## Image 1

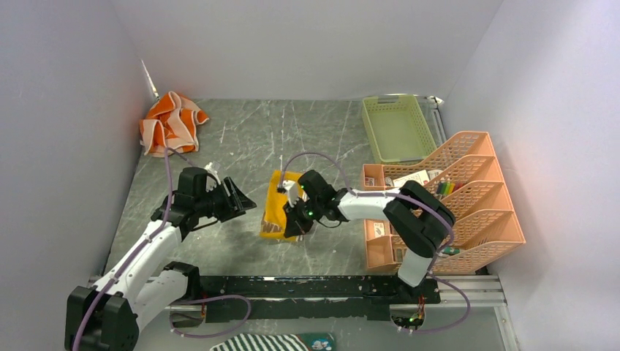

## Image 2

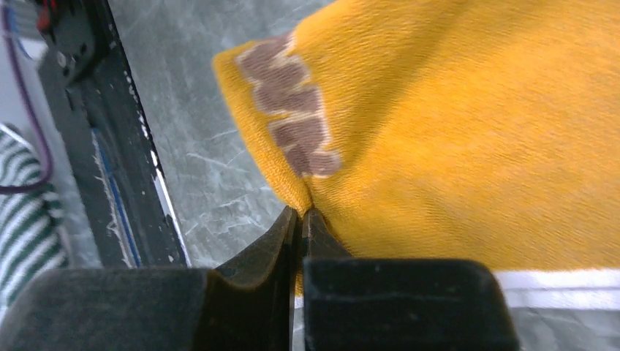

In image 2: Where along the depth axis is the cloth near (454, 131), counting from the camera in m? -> 0.113
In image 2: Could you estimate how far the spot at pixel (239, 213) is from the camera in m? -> 0.194
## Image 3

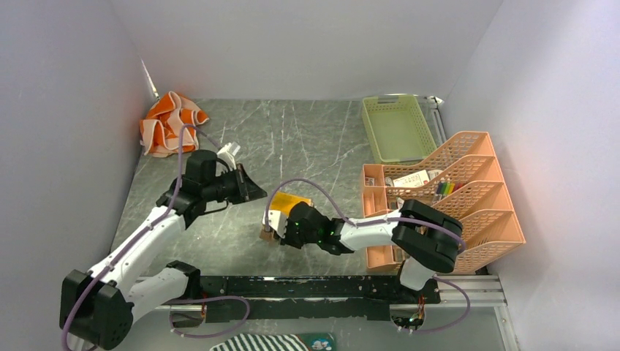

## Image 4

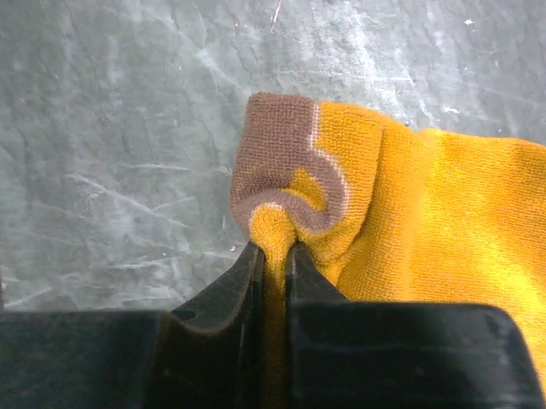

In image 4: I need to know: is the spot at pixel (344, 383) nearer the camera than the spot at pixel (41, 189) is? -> yes
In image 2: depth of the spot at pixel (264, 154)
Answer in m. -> 0.140
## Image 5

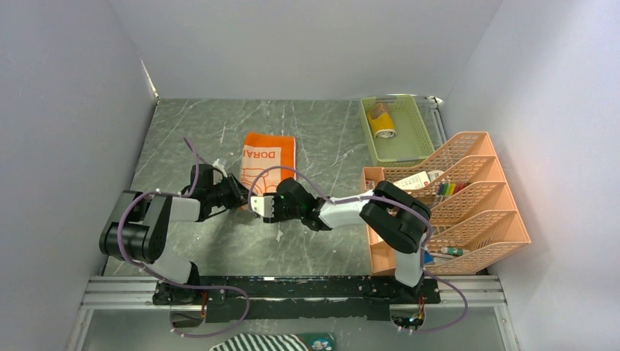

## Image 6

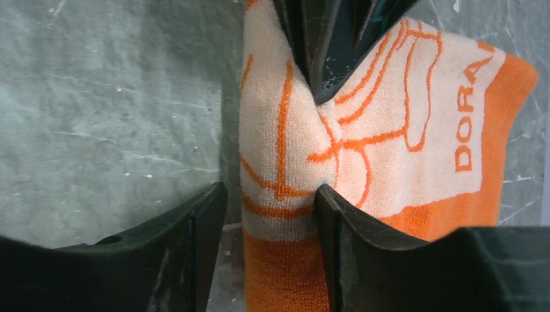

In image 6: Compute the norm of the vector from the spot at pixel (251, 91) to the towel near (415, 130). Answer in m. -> 0.133
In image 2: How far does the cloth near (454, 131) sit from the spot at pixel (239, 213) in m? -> 0.132
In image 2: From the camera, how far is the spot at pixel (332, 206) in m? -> 0.142
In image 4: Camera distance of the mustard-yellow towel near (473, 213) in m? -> 0.156
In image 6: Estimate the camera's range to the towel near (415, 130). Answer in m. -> 0.206
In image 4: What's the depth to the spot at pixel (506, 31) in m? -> 0.181
